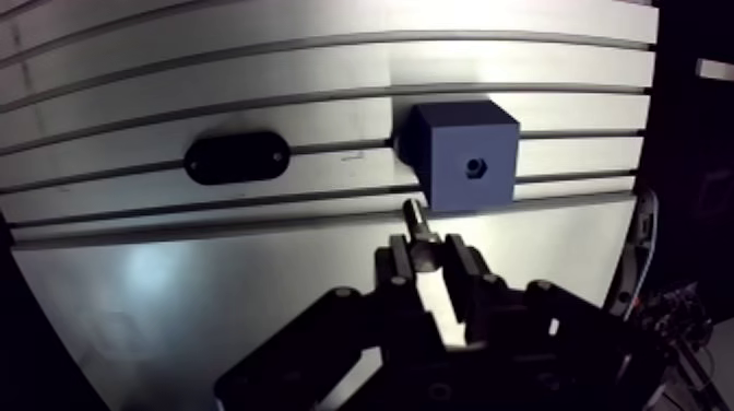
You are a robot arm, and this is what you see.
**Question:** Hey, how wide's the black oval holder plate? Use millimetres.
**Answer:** 44 mm

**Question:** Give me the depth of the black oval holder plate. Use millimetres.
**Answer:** 376 mm

